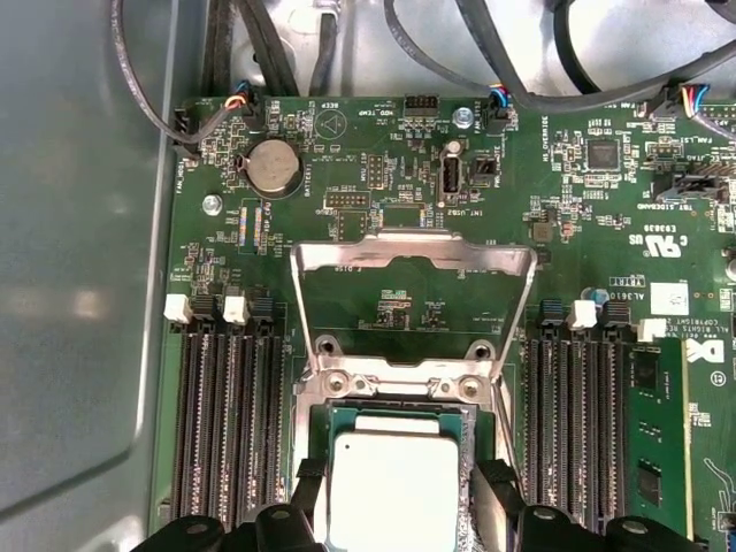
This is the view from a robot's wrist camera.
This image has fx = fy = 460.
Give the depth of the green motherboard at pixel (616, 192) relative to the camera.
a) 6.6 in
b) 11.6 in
a)
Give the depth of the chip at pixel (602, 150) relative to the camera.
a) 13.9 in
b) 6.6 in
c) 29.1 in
b)
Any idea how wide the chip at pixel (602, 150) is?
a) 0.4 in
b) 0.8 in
a)
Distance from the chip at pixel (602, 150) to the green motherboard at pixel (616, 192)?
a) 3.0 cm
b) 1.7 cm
b)
